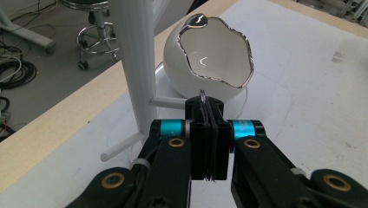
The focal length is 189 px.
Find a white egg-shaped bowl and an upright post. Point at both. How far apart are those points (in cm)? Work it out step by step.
White egg-shaped bowl: pixel (214, 60), depth ≈ 32.0 cm
Upright post: pixel (132, 56), depth ≈ 10.5 cm
Offset across the image ≈ 9.3 cm
Depth offset = 32.0 − 10.5 = 21.5 cm
Total distance = √(offset across the image² + depth offset²) = √(9.3² + 21.5²) = 23.4 cm
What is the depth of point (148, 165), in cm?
6.7
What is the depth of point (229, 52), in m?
0.31
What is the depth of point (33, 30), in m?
1.39
